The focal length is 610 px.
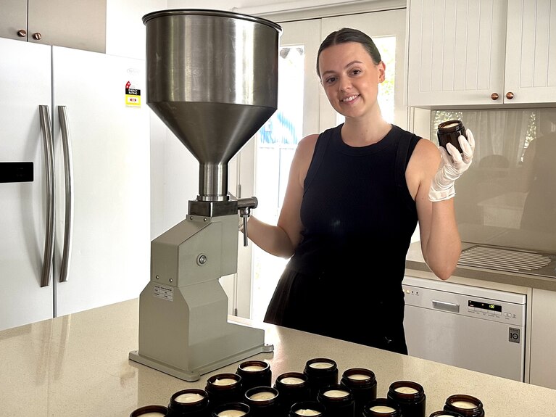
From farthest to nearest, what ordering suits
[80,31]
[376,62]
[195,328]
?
1. [80,31]
2. [376,62]
3. [195,328]

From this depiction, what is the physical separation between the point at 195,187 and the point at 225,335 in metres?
2.79

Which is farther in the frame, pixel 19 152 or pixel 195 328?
pixel 19 152

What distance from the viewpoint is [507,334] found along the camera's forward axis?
8.11ft

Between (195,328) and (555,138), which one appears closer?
(195,328)

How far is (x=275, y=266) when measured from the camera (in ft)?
12.8

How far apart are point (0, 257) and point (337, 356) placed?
1.83 m

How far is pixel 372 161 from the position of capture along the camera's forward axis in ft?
5.84

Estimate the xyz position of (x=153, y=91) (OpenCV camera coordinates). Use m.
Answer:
(-0.27, -0.26, 1.33)

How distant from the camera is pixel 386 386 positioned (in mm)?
1251

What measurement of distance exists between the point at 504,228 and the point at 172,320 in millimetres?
2216

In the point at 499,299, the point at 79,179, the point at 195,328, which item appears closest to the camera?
the point at 195,328

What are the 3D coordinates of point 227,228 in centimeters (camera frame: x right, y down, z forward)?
(-12, 5, 140)

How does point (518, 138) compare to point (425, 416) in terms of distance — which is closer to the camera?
point (425, 416)

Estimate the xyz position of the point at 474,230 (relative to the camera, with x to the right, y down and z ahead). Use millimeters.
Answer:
(1015, 116, 3161)

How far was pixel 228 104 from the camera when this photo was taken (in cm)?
130

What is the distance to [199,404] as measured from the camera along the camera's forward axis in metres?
1.03

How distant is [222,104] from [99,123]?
6.26 ft

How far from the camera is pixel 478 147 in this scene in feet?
10.2

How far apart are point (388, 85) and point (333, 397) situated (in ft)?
8.47

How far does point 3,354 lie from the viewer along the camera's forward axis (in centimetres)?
140

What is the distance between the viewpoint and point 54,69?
110 inches

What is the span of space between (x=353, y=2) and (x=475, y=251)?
152cm
